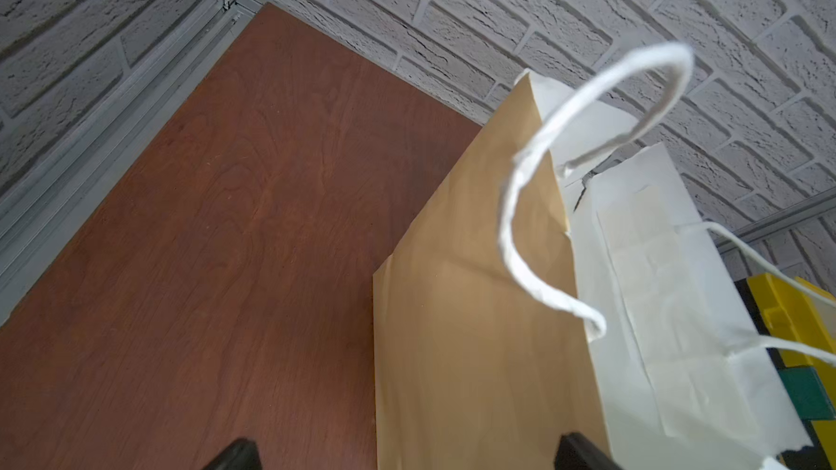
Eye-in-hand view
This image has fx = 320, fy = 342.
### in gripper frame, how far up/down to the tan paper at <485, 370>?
4.2 cm down

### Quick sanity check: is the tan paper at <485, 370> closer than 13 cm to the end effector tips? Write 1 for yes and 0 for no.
1

